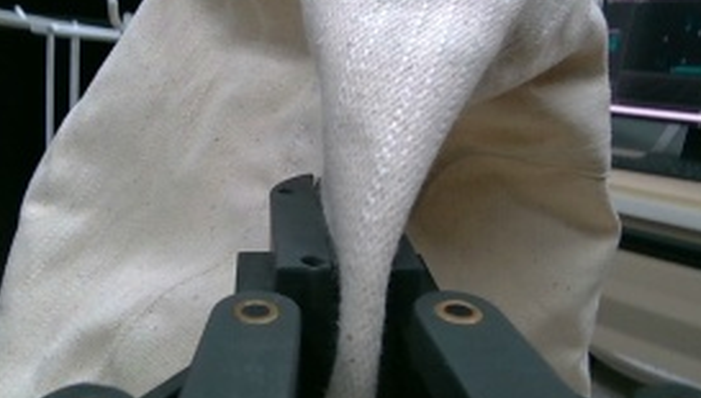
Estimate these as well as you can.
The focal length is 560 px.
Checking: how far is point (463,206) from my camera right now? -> 17 centimeters.
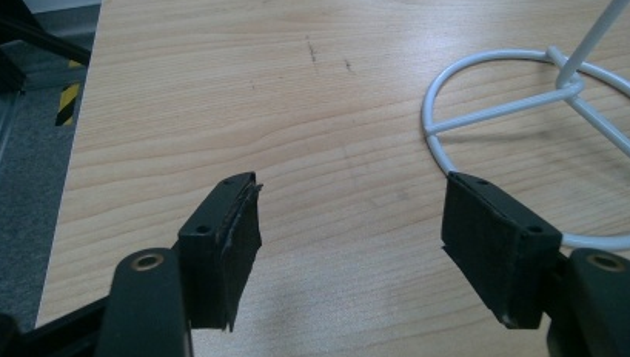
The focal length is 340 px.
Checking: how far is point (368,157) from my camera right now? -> 18 centimeters.
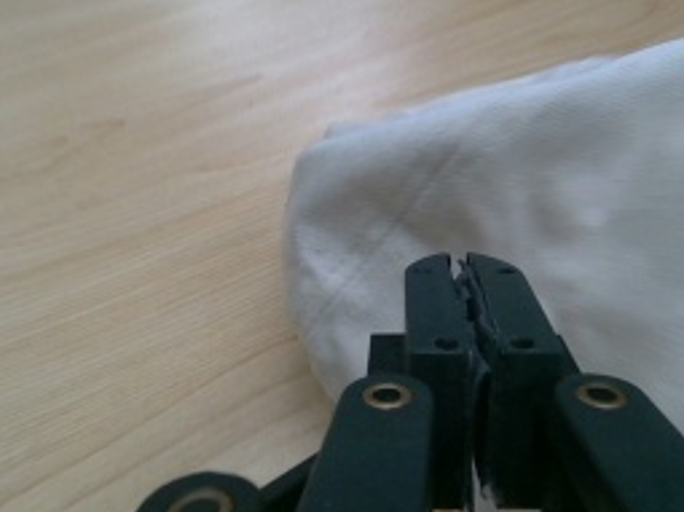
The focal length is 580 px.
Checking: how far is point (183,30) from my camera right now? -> 34 centimeters.
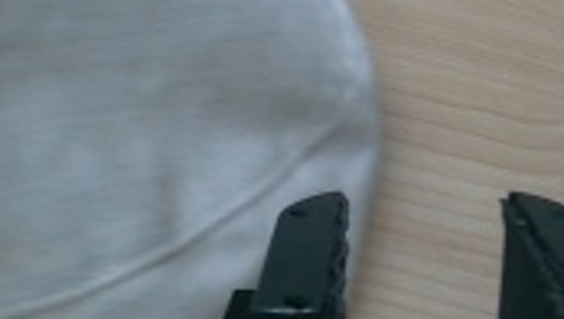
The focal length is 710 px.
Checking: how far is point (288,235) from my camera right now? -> 9 centimeters.
